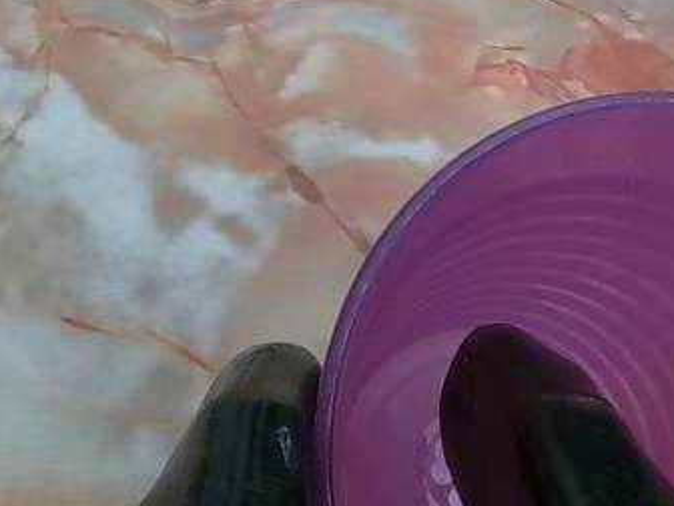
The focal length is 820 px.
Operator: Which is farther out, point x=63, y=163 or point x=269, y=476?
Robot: Point x=63, y=163.
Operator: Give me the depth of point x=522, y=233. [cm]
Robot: 11.7 cm.
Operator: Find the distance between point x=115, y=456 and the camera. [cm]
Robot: 15.7 cm.
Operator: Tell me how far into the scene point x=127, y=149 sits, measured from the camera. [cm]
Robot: 19.7 cm.
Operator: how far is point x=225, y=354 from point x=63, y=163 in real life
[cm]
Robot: 6.4 cm.
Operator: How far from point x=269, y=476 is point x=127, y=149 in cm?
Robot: 14.3 cm.
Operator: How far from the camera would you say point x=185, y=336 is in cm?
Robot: 17.2 cm.
